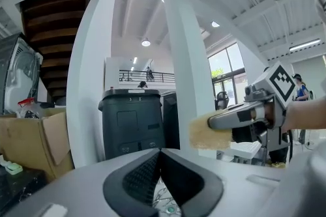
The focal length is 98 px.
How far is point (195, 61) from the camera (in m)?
0.692
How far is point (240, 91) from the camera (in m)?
4.811
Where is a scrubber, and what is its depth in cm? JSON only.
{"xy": [203, 132], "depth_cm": 18.2}
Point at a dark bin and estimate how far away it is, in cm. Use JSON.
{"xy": [137, 122], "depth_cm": 78.8}
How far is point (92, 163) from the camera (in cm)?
65.2
